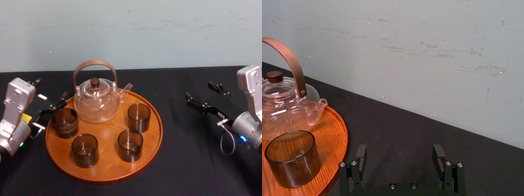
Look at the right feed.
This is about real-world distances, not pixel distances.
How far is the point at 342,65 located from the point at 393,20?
0.215 m

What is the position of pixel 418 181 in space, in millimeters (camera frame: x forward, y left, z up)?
(273, -44, -143)

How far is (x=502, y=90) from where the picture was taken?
335 millimetres

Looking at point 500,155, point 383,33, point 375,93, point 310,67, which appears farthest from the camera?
point 310,67

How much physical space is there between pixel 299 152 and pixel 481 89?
0.380 meters

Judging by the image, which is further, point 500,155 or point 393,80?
point 393,80

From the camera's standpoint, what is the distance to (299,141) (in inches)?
10.88

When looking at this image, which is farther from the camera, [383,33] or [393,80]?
[393,80]

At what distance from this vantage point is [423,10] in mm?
337

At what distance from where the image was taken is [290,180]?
23.5cm

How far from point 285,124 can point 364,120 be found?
0.167m

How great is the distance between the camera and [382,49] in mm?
417

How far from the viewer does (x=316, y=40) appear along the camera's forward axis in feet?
1.672

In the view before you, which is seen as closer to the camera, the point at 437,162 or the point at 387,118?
the point at 437,162

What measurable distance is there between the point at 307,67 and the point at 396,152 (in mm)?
463

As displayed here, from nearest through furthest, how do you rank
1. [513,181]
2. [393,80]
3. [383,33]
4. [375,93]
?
[513,181], [383,33], [393,80], [375,93]

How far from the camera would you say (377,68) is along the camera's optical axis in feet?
1.475

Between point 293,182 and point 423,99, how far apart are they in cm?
31.8

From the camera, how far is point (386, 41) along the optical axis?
40.4cm

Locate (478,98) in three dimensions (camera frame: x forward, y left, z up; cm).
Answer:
(36.4, -19.1, -0.1)

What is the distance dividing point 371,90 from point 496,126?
1.101ft

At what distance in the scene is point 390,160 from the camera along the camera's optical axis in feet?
1.003

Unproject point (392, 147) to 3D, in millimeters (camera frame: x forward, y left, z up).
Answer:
(336, 1, -102)
